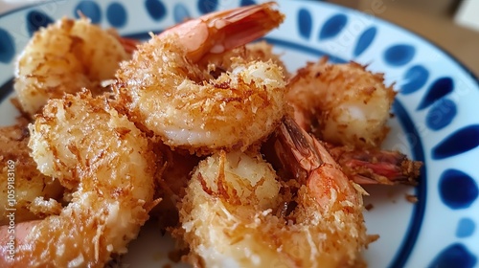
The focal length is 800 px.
How far does the camera sit from the fried shrimp at column 66, row 61? I need it in centimetres. Leave out the unit. 27.6
